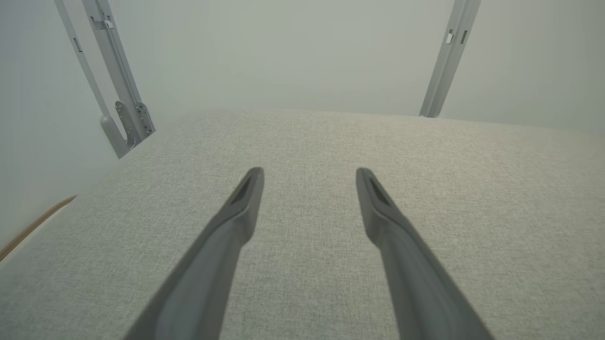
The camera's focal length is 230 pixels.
Q: Would you say point (162, 19) lies more than 40 cm from where the camera is?
A: Yes.
Q: Point (174, 41) or point (101, 268), which one's closer?
A: Point (101, 268) is closer to the camera.
Q: camera distance: point (127, 182) less than point (116, 156)?
A: Yes.
Q: Along the viewing direction, how far away is point (145, 45)?
A: The camera is 68.5 cm from point (145, 45).
Q: Quick one: depth of point (263, 224)?
A: Roughly 22.3 cm from the viewpoint.
Q: How far is point (116, 156) to point (127, 182)?
A: Looks like 59.5 cm.
